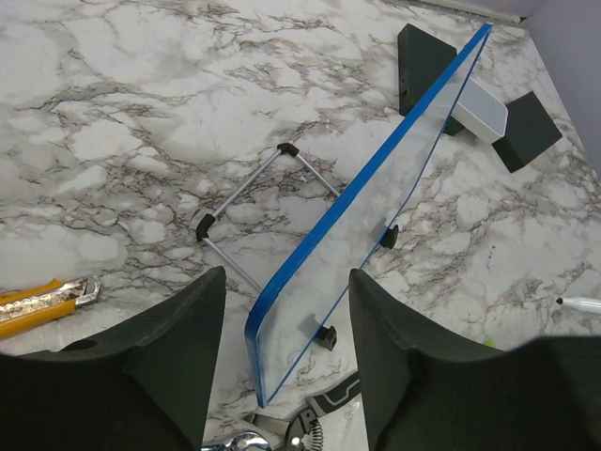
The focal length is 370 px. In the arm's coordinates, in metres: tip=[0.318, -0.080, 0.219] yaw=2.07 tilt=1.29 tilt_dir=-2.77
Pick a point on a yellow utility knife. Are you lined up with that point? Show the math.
Yellow utility knife: at (28, 309)
Spot straight below the gripper: (286, 276)
Error right in the picture ≈ -0.129 m
Error up in the picture ≈ 0.010 m (measured parallel to the ground, though from here the point appears below the landing spot)
Picture right, in the arm's axes = (cos(yaw), sin(yaw)) = (cos(2.07), sin(2.07)) = (-0.479, 0.878)
Picture up, in the arm's axes = (-sin(yaw), cos(yaw)) = (-0.878, -0.479)
Move = error right × picture right + error up × picture up = -0.129 × (-0.479, 0.878) + 0.010 × (-0.878, -0.479) = (0.053, -0.118) m
Target = tip + move = (0.318, -0.080) + (0.053, -0.118) = (0.371, -0.198) m
Length of the move = √(0.053² + (-0.118)²) = 0.129 m
Lined up (within 0.02 m)? 0.129 ≥ 0.02, so no
